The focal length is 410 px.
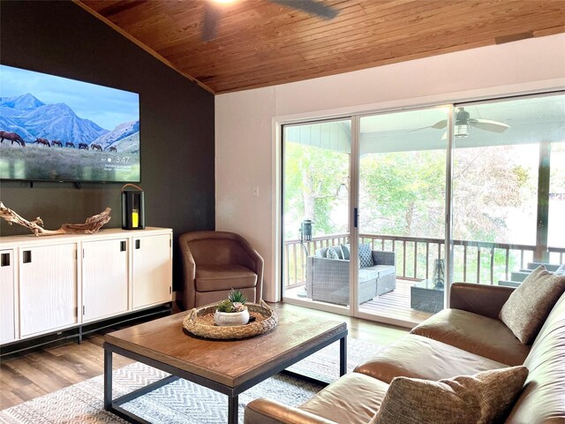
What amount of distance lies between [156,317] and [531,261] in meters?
3.40

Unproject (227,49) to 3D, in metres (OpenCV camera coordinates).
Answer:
(-0.54, -1.58, 4.00)

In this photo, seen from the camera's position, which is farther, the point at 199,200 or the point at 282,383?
the point at 199,200

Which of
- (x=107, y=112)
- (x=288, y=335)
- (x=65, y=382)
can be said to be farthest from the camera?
(x=107, y=112)

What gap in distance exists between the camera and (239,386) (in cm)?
173

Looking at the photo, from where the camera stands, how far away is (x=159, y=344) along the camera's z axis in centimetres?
204

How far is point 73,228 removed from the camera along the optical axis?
11.1 ft

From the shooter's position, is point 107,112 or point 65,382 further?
point 107,112

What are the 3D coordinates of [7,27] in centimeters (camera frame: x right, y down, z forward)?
(-214, -143, 320)

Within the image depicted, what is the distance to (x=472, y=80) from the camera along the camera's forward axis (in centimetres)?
332

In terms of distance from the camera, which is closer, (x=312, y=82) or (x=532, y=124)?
(x=532, y=124)

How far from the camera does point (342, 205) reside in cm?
417

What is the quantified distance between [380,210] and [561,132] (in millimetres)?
1545

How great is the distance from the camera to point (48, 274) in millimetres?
3074

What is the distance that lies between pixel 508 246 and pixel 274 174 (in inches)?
93.3

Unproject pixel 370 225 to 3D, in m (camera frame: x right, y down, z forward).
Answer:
(0.85, 0.13, 3.98)

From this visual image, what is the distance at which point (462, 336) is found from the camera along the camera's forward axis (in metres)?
2.25

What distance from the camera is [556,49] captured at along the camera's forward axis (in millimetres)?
2975

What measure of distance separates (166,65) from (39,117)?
153 cm

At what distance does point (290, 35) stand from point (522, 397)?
10.7ft

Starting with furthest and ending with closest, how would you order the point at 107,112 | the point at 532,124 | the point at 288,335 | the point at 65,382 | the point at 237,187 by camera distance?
the point at 237,187 → the point at 107,112 → the point at 532,124 → the point at 65,382 → the point at 288,335

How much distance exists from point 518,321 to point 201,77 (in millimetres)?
3887

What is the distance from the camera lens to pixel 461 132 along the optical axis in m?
3.48
